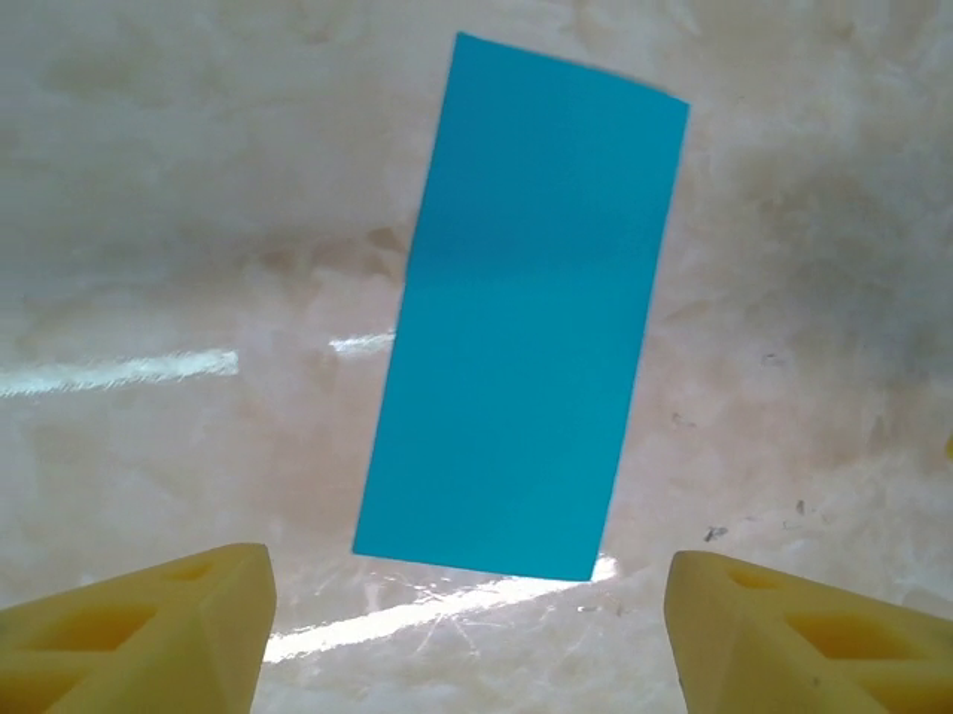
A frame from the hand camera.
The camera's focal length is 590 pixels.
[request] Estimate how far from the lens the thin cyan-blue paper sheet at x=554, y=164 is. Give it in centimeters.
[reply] approximately 22.1 cm
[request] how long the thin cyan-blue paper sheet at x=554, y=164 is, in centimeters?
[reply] approximately 19.5 cm
